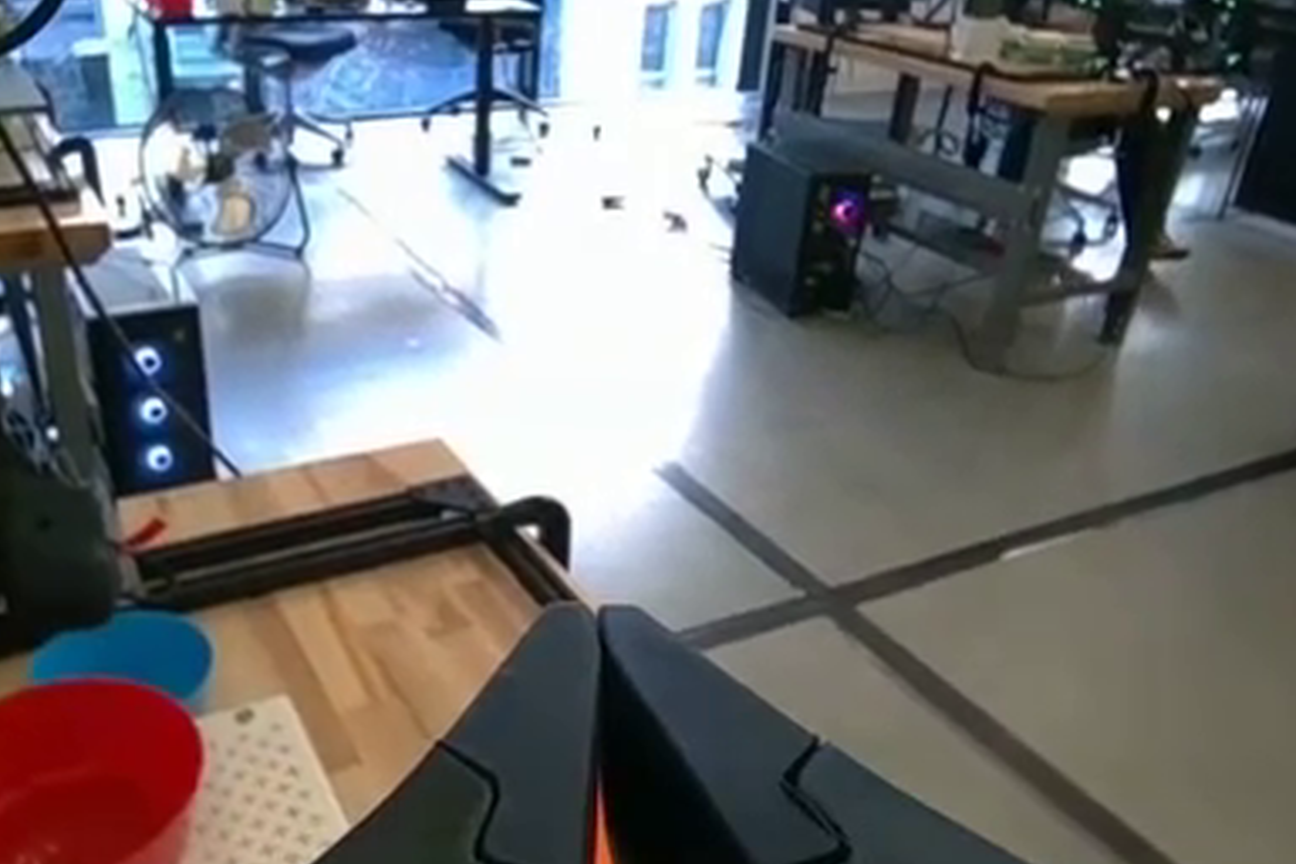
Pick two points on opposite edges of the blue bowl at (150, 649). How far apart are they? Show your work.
Real span ≈ 10.9 cm
Edges: (52, 639), (212, 667)
Span in the image = √((212 − 52)² + (667 − 639)²) = 162 px
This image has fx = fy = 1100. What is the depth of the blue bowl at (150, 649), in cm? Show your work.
Distance = focal length × real span / span in the image = 1100 × 10.9 / 162 = 74.0 cm
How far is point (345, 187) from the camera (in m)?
5.049
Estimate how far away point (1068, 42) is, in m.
3.067
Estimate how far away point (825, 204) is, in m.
3.663
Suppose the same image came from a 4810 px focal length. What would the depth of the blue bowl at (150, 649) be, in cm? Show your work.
Distance = focal length × real span / span in the image = 4810 × 10.9 / 162 = 323.6 cm
